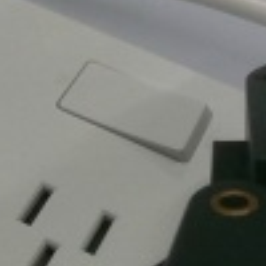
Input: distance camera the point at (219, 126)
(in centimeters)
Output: 12.1 centimeters
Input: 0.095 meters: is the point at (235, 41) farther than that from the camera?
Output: Yes
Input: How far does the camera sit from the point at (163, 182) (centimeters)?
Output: 11.4 centimeters
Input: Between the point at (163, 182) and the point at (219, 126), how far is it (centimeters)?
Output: 1.8 centimeters
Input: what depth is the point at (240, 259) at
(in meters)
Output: 0.061 meters
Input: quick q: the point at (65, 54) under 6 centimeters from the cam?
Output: No
